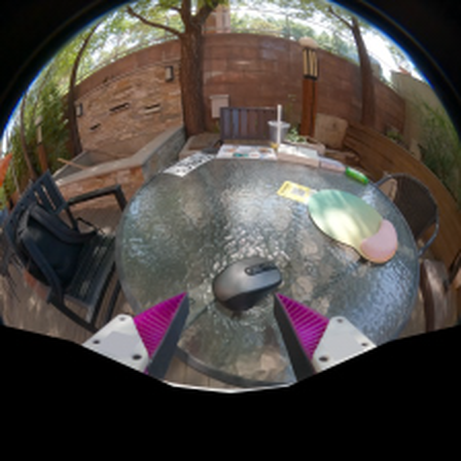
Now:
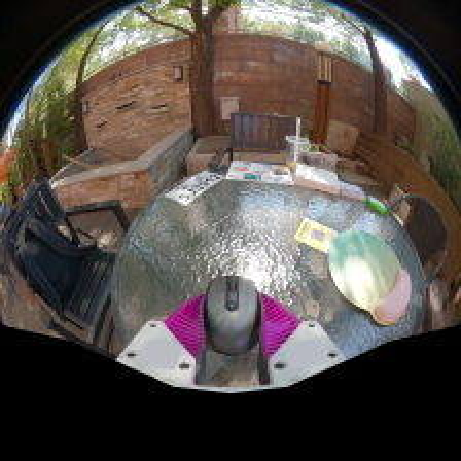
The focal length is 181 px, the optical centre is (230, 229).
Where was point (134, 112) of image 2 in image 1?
[127, 113]
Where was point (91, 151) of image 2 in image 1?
[85, 153]
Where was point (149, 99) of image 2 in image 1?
[141, 100]
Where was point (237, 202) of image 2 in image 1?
[227, 174]
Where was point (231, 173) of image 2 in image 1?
[221, 154]
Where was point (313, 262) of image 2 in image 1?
[295, 210]
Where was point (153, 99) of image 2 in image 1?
[145, 100]
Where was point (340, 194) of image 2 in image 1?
[320, 166]
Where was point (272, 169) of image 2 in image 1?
[258, 149]
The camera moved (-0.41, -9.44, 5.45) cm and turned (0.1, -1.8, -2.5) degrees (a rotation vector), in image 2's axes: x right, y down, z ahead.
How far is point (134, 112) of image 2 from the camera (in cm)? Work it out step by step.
Same point in image 1: (127, 113)
Lens distortion: too large to triangulate
Depth ≈ 245.2 cm
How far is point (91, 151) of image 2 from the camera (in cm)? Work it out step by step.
Same point in image 1: (85, 153)
Lens distortion: too large to triangulate
Depth ≈ 274.2 cm
